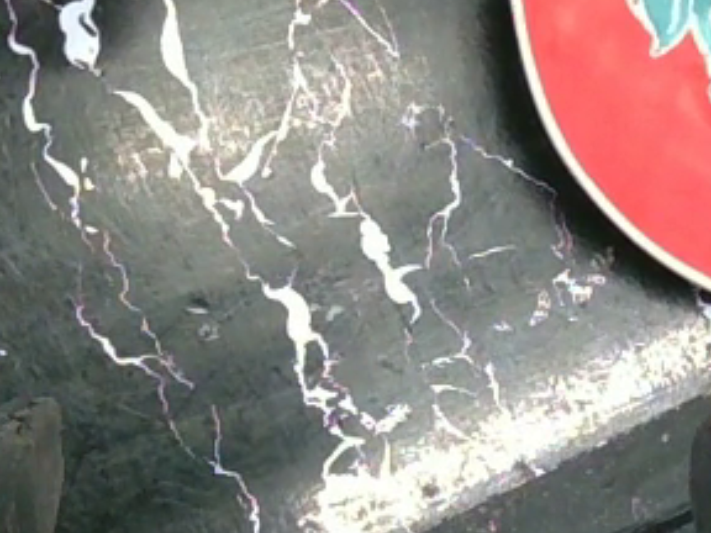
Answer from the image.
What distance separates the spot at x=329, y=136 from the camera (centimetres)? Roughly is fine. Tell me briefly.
Measured from the camera, the spot at x=329, y=136 is 34 cm away.
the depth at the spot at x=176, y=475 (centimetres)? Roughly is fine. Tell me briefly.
The camera sees the spot at x=176, y=475 at a depth of 33 cm.
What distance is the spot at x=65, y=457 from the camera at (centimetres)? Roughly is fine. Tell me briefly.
From the viewpoint of this photo, the spot at x=65, y=457 is 32 cm away.
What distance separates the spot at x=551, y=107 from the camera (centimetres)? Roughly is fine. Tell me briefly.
The distance between the lens and the spot at x=551, y=107 is 32 cm.
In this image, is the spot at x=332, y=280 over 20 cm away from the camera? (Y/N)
Y.
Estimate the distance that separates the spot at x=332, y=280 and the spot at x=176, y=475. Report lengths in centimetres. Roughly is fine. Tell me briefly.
The distance separating the spot at x=332, y=280 and the spot at x=176, y=475 is roughly 8 cm.
